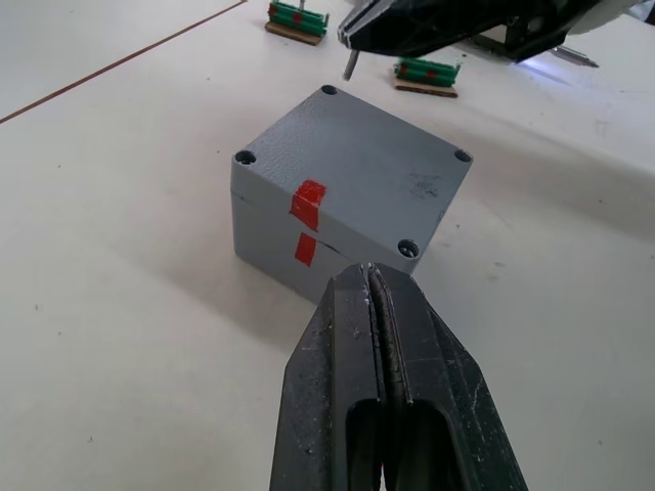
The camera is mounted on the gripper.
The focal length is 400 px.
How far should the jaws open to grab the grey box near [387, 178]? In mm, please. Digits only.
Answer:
78
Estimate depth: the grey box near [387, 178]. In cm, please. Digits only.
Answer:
15.9
